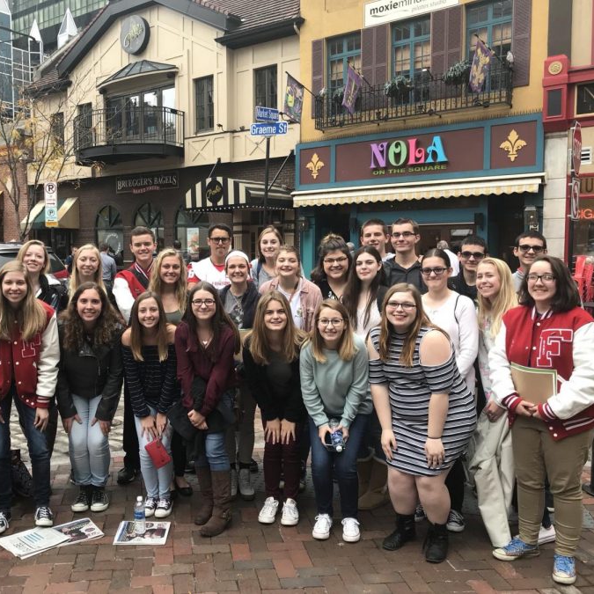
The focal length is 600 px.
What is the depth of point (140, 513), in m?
3.90
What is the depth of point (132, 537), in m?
3.81
